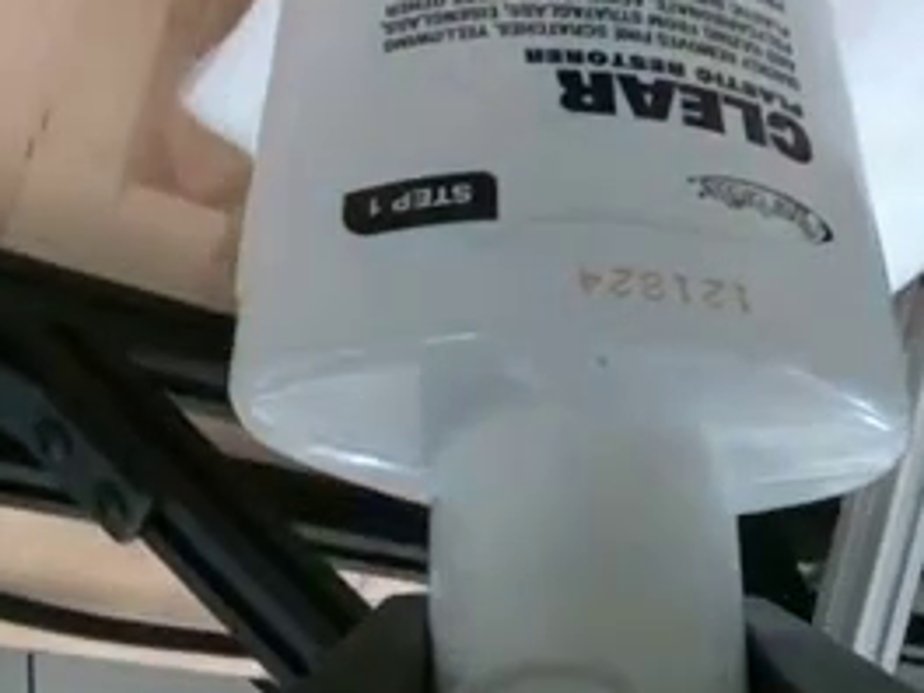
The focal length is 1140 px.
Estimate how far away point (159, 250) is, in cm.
28.1
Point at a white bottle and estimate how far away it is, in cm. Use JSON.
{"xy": [565, 341], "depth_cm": 9.5}
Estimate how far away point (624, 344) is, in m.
0.096
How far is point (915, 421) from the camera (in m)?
0.327
